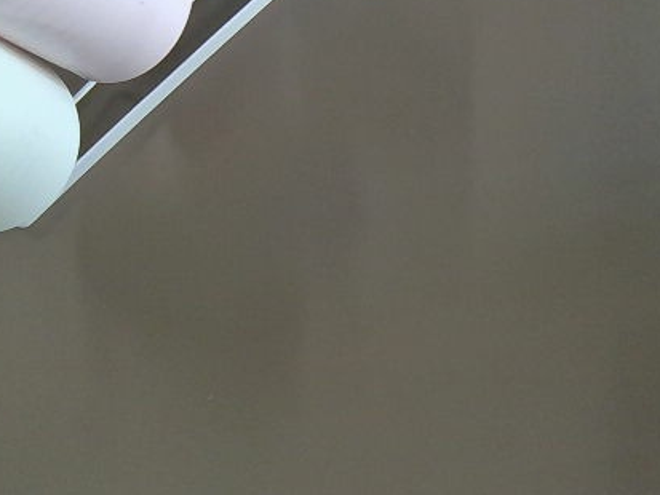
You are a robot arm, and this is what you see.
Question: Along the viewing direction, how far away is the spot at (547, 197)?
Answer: The distance between the lens and the spot at (547, 197) is 37.2 centimeters.

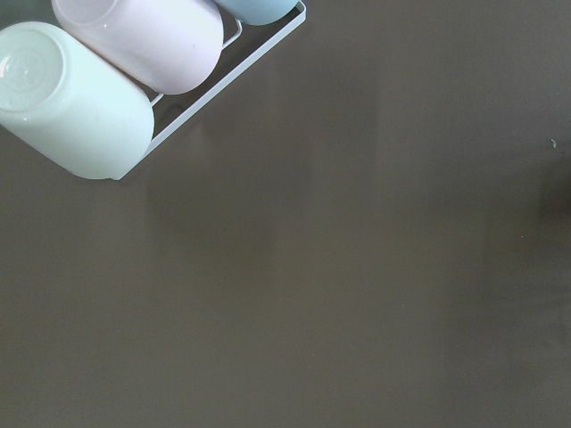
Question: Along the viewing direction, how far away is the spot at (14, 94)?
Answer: The distance between the lens and the spot at (14, 94) is 21.3 centimeters.

